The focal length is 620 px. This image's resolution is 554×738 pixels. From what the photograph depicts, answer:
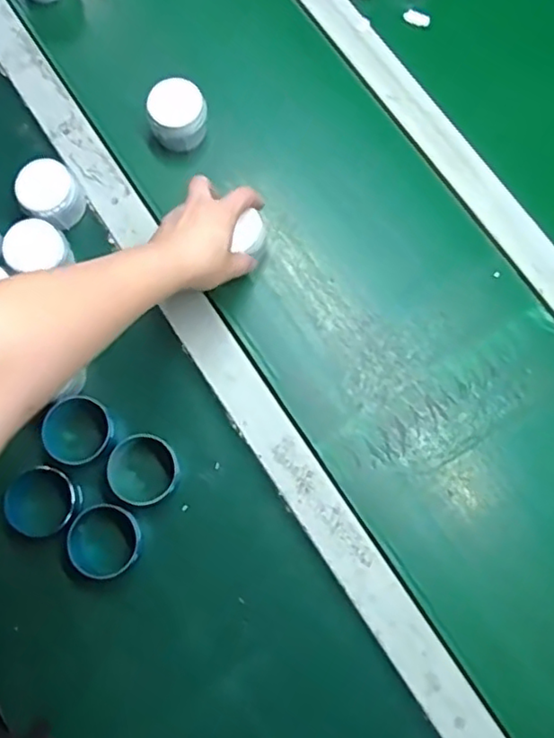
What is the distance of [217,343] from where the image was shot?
2.242 ft

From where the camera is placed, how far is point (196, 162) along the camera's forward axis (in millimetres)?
742

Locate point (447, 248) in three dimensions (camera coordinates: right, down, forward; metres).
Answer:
(0.194, -0.137, 0.718)

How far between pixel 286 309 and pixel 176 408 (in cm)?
16.3

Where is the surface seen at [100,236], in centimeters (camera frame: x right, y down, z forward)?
(-20.6, -15.4, 72.4)

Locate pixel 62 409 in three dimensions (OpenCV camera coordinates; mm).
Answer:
(-224, 42, 645)

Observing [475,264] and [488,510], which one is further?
[475,264]

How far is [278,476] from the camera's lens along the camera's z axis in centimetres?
64.7

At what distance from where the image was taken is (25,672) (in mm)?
598

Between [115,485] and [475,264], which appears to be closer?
[115,485]

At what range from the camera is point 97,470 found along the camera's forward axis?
2.073ft

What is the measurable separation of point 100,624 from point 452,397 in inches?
16.97

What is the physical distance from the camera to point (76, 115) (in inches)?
29.45

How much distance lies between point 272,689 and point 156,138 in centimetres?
60.9

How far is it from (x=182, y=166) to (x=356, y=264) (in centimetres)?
23.6

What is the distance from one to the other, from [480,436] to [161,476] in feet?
1.123

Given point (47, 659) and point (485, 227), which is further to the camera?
point (485, 227)

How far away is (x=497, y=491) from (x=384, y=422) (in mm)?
135

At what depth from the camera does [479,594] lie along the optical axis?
0.635 meters

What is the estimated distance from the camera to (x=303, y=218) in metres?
0.728

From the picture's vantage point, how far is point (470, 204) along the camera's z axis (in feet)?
2.401
